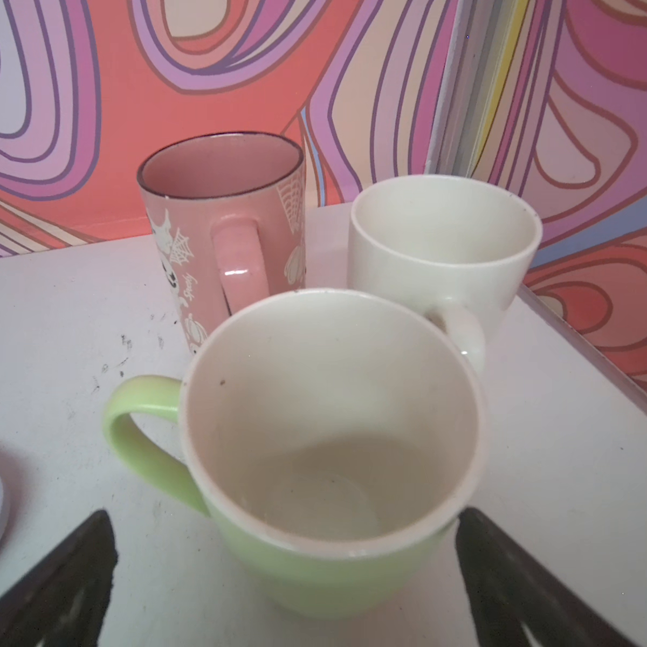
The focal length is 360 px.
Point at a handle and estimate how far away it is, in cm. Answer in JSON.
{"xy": [236, 239], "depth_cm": 14.7}
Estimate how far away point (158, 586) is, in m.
0.158
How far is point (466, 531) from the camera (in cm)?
8.9
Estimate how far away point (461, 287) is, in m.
0.144
